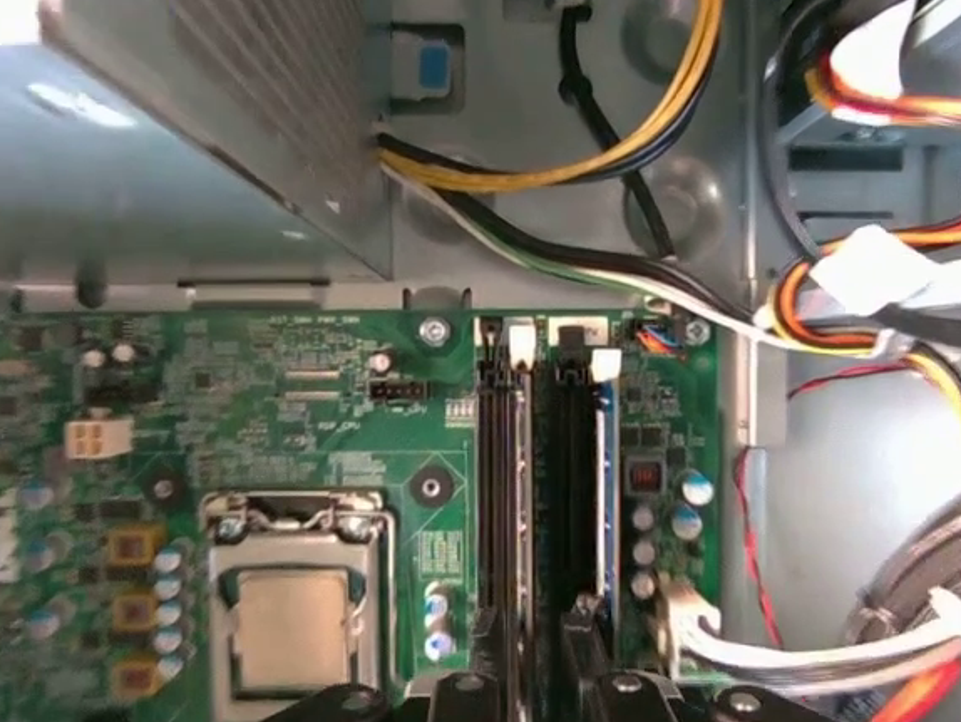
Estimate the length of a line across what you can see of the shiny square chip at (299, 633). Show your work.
Real size ≈ 3.1 cm
Opposite edges: (235, 633), (347, 633)
Size in pixels = 347 − 235 = 112 px
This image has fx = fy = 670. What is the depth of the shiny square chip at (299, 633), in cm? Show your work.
Depth = focal length × real size / size in pixels = 670 × 3.1 / 112 = 18.5 cm
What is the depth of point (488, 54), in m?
0.19
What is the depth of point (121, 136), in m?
0.06
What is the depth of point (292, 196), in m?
0.10
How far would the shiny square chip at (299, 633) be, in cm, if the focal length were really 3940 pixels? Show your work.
Depth = focal length × real size / size in pixels = 3940 × 3.1 / 112 = 109.1 cm
